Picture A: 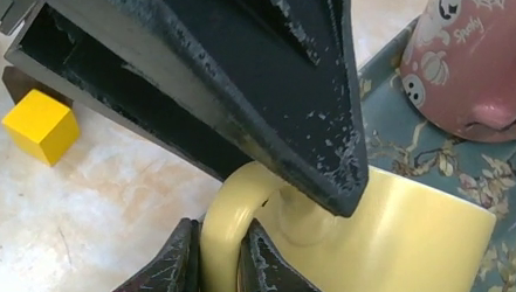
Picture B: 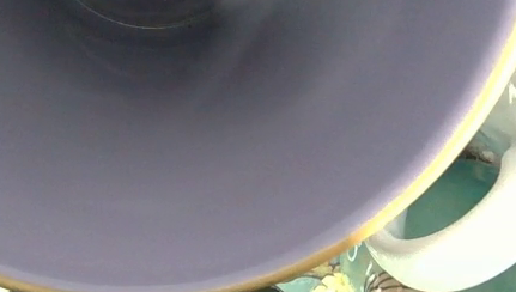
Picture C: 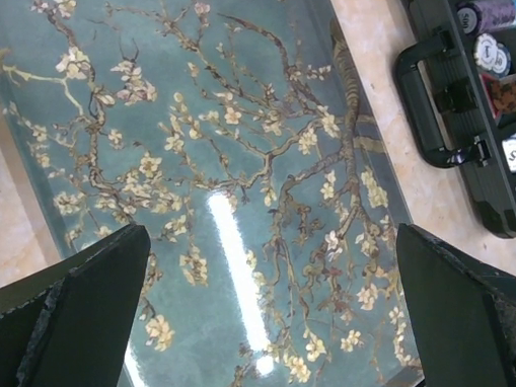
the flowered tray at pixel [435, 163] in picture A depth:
28.2 cm
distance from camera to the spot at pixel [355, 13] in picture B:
10.3 cm
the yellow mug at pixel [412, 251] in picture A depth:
14.7 cm
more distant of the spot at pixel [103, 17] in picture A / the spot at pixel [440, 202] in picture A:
the spot at pixel [440, 202] in picture A
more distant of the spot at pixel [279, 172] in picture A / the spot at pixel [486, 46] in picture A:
the spot at pixel [486, 46] in picture A
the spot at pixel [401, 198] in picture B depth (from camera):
7.3 cm
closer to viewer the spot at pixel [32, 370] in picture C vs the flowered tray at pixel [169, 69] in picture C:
the spot at pixel [32, 370] in picture C
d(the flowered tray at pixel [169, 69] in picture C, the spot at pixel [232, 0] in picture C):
9.5 cm
